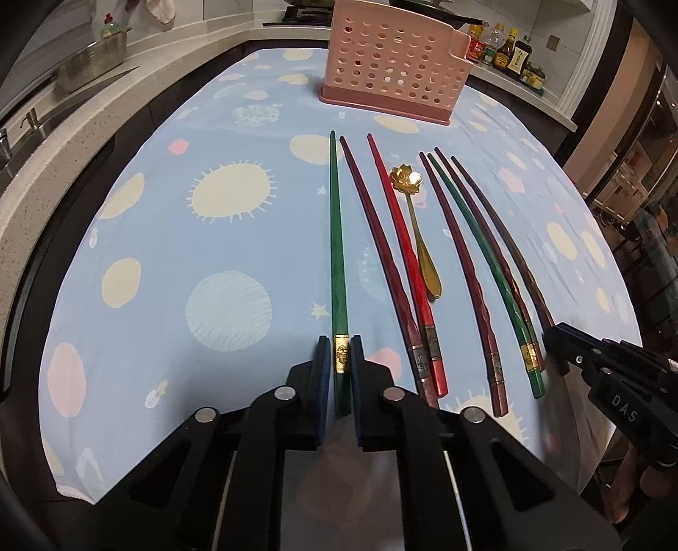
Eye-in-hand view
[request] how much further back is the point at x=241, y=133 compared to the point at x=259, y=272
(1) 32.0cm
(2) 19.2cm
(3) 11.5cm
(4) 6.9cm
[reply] 4
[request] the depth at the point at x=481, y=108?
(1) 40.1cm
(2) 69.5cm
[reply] 1
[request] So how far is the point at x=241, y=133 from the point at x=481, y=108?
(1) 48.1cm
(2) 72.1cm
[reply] 1
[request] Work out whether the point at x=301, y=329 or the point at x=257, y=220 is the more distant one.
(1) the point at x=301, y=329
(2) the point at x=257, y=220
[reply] 2
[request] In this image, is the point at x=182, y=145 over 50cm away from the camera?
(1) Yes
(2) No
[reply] 2
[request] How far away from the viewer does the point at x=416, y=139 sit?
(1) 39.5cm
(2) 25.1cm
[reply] 2
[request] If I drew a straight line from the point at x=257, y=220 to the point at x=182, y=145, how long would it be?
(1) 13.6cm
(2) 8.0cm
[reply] 1
